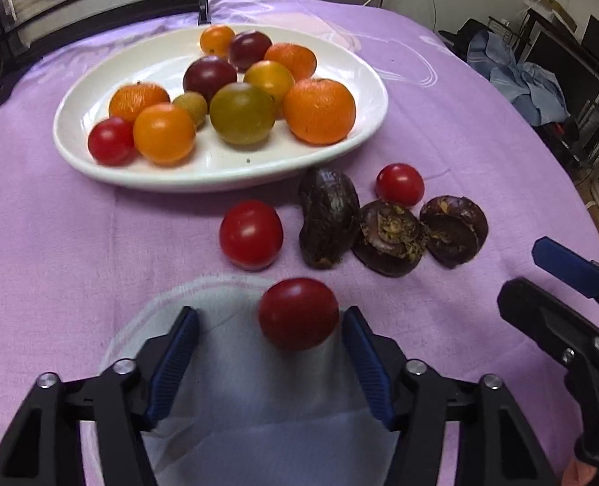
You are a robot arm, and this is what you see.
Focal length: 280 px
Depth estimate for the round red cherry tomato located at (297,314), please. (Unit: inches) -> 4.0 in
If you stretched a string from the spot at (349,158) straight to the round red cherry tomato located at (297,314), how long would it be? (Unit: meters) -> 0.123 m
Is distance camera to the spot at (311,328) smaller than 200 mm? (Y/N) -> Y
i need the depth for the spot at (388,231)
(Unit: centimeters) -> 13.3 cm
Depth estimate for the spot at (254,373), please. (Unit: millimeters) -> 111 mm
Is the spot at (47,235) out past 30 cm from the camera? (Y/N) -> N
